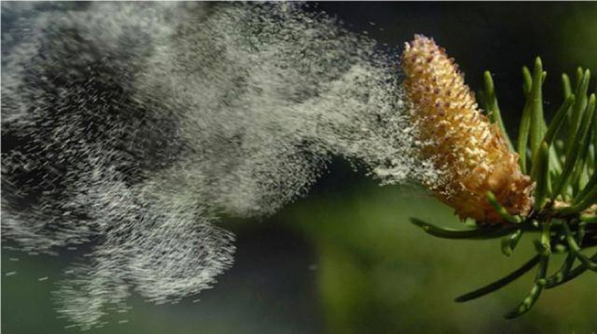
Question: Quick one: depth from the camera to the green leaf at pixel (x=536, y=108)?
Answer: 16.9 centimetres from the camera.

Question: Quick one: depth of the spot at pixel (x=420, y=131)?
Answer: 16.4 centimetres from the camera.

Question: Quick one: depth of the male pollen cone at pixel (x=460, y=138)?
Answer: 16.4 centimetres from the camera.

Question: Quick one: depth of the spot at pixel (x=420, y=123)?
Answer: 16.4 centimetres from the camera.

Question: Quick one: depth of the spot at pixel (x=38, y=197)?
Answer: 19.5 centimetres from the camera.

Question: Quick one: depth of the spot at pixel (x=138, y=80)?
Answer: 20.1 centimetres from the camera.

